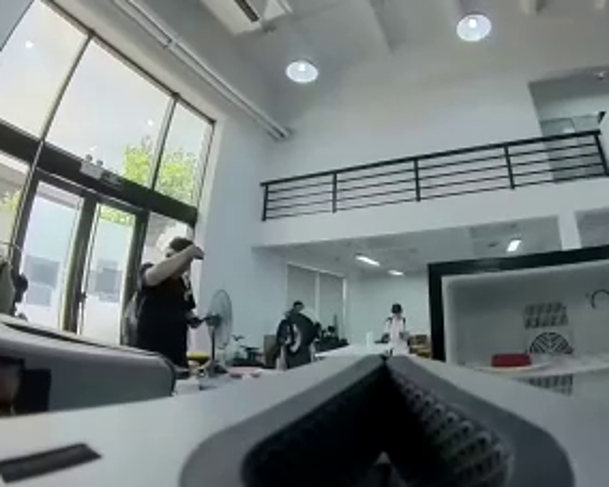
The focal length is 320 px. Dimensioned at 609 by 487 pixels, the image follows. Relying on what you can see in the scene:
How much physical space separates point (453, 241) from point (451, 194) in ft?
2.56

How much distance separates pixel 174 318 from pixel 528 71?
5.66 meters

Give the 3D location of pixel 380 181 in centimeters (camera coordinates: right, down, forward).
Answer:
(118.7, -98.4, 496.4)

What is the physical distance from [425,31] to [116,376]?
6129mm

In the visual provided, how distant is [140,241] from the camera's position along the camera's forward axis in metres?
4.64

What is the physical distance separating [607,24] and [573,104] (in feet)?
5.48

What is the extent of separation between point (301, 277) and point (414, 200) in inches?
107.41

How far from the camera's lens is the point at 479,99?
4.28 metres

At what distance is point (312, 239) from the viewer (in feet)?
17.72

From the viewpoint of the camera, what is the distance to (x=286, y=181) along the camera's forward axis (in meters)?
5.79

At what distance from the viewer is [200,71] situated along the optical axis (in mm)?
4722

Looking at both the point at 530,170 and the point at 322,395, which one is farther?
the point at 530,170

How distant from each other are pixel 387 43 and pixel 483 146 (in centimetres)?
252.9

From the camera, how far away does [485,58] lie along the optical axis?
4273 millimetres

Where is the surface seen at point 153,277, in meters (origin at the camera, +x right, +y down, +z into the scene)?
(-0.994, 0.235, 2.150)

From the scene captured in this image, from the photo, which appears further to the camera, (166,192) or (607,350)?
(166,192)

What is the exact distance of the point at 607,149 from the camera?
3.11m

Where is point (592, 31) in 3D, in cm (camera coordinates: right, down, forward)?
(461.3, -349.0, 324.5)

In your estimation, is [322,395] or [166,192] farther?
[166,192]

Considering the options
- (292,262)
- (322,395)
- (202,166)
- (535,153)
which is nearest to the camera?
(322,395)

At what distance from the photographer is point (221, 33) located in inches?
190.60

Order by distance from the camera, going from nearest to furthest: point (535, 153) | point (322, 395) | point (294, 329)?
1. point (322, 395)
2. point (294, 329)
3. point (535, 153)

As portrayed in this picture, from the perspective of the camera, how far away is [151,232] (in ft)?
15.78
